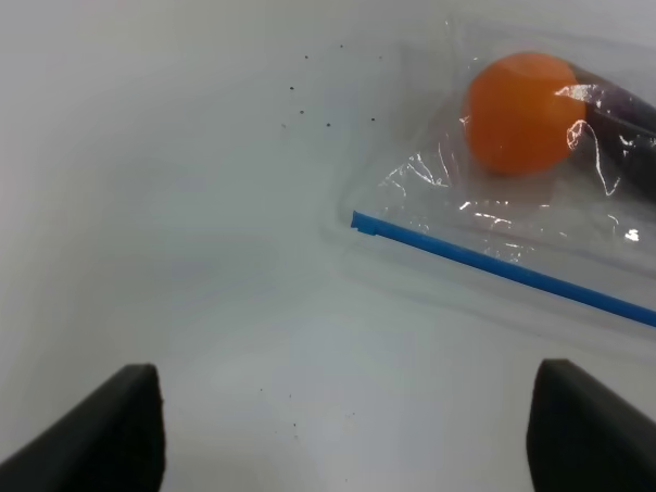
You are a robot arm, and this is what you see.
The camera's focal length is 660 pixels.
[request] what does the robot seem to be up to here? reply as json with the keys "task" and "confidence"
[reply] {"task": "possibly reaching for or handling items on a pale surface", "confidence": "low"}
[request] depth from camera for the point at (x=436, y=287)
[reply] 38.8 cm
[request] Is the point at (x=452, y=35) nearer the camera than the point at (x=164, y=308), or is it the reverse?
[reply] The point at (x=164, y=308)
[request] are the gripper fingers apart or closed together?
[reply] wide apart
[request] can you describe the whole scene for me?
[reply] a pale, smooth surface fills most of the view, with a scatter of tiny dark specks on it. at the upper right there's a clear plastic bag with something round and orange and something dark in it, and a thin blue strip runs along its lower edge. two dark, blurry gripper fingers poke in at the bottom corners.
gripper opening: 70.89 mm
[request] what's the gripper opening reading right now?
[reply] 70.89 mm
